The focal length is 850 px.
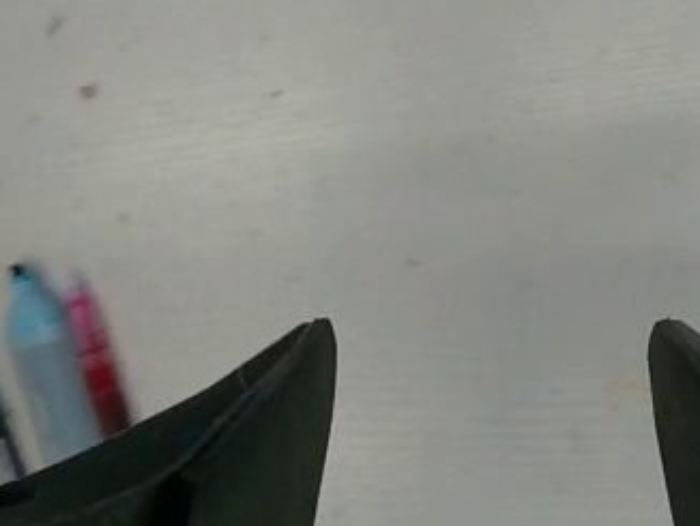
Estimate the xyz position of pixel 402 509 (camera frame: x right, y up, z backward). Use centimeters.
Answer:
(1.9, -8.5, -29.9)

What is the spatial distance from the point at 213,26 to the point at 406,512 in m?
0.180

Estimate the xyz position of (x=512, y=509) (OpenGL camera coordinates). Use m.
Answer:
(0.055, -0.083, -0.287)

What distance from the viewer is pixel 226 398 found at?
11.0 cm

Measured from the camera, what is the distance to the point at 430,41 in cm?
27.3

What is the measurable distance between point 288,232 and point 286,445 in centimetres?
18.3

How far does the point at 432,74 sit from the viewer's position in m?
0.275

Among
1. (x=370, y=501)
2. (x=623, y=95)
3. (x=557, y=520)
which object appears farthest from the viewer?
(x=370, y=501)

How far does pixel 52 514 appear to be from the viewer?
7.6 cm

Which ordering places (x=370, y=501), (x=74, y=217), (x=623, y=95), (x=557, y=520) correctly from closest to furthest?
(x=623, y=95), (x=557, y=520), (x=370, y=501), (x=74, y=217)

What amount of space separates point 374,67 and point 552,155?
66 mm

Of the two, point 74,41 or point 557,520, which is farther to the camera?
point 74,41

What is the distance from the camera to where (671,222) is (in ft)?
0.842

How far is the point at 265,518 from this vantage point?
0.356ft

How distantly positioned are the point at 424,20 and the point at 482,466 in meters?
0.151

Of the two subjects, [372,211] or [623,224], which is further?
[372,211]

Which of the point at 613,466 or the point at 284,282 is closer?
the point at 613,466

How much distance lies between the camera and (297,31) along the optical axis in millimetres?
287

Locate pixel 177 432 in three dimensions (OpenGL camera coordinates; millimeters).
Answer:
(-19, -19, -100)

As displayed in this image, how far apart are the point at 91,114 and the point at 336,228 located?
0.099 metres

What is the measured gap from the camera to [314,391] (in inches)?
5.34

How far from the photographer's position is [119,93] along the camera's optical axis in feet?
1.021

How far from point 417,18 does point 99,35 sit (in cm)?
11.5
